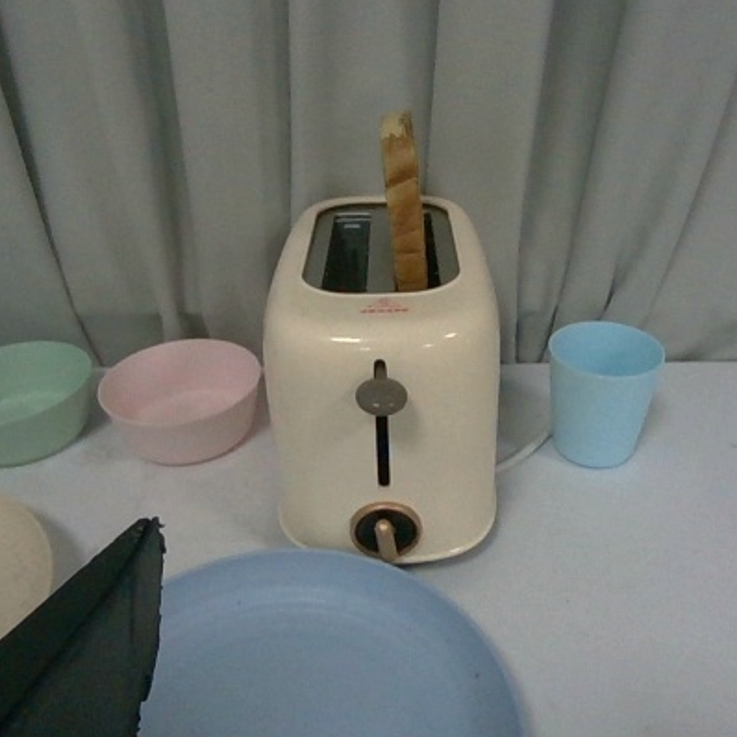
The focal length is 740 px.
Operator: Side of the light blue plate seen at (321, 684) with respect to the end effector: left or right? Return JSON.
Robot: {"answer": "left"}
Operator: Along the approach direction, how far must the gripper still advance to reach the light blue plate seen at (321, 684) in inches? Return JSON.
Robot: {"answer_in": 6}
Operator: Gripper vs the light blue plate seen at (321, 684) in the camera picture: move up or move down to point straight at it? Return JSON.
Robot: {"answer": "down"}
